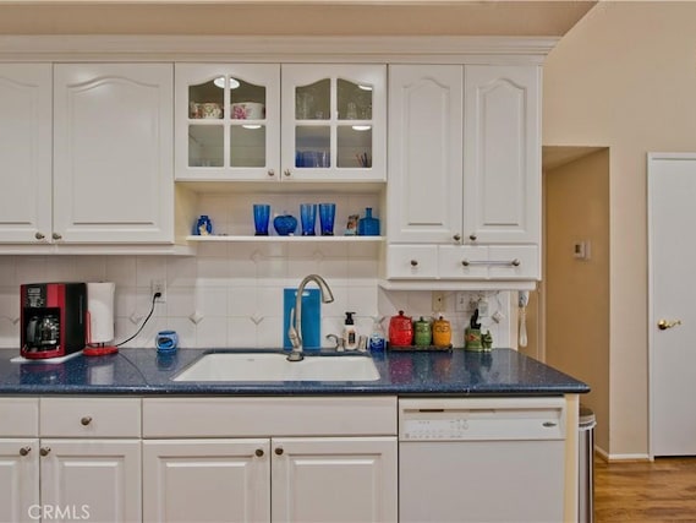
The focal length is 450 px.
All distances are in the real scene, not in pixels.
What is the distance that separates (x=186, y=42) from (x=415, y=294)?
1546mm

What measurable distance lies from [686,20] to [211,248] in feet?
10.4

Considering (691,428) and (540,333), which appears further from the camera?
(540,333)

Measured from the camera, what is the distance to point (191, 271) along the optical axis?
2210mm

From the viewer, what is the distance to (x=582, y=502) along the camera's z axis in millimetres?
1810

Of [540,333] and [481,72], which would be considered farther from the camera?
[540,333]

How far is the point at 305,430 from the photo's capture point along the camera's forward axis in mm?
1573

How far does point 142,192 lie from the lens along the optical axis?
1.87 meters

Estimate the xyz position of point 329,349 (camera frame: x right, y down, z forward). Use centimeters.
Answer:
(-9, 43, 219)

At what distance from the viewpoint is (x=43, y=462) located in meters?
1.53

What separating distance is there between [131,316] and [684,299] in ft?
10.7

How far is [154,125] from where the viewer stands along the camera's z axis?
6.16 ft

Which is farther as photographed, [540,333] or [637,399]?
[540,333]

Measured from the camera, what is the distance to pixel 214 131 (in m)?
1.93

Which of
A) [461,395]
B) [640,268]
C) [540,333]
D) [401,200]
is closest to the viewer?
[461,395]

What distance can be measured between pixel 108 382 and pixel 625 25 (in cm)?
339

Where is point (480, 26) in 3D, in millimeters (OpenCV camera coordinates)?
(538, -959, 1839)

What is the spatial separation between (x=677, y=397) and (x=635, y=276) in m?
0.81

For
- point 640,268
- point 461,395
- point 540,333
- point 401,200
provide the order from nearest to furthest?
point 461,395 < point 401,200 < point 640,268 < point 540,333

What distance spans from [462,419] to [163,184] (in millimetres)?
1520

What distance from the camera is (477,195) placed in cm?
193

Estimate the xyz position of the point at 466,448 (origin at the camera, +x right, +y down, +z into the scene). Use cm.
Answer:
(42, 66, 160)

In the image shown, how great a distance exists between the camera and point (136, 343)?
2.19 metres
